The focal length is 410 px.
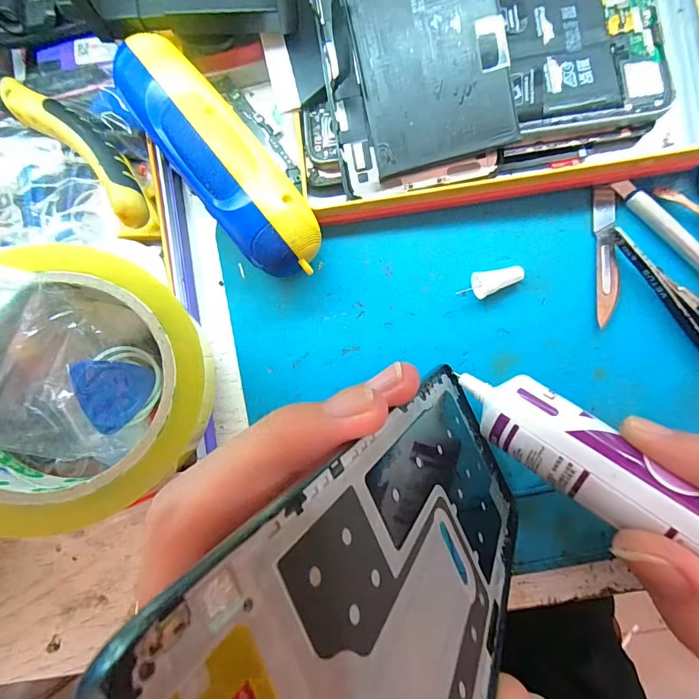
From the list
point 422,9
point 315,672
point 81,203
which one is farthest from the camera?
point 81,203

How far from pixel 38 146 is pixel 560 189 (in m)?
0.24

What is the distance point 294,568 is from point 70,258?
0.469 feet

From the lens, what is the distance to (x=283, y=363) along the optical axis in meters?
0.19

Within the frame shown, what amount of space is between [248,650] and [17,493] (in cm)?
12.6

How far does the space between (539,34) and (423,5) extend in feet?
0.19

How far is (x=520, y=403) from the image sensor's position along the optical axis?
14.2cm

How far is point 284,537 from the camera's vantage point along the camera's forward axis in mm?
66

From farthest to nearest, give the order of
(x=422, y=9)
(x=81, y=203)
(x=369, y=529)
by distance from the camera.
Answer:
(x=81, y=203), (x=422, y=9), (x=369, y=529)

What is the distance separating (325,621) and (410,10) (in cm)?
20.9

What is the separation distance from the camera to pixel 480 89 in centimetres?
16.6

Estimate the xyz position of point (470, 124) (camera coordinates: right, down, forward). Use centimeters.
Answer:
(5.1, -9.4, 16.9)

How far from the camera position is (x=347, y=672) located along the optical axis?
6.6cm

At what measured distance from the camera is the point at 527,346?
0.18 meters

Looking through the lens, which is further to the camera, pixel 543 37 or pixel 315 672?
pixel 543 37

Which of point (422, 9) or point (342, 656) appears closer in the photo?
point (342, 656)

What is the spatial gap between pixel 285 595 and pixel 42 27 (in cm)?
27.4

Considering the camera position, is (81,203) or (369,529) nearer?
(369,529)

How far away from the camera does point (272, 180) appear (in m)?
0.17

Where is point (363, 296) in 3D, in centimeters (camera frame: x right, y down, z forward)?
(0.7, -2.5, 19.3)

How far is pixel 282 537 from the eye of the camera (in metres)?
0.07

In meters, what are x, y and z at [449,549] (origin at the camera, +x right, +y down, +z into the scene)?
(0.027, 0.055, 0.111)

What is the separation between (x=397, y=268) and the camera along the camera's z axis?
0.19 metres
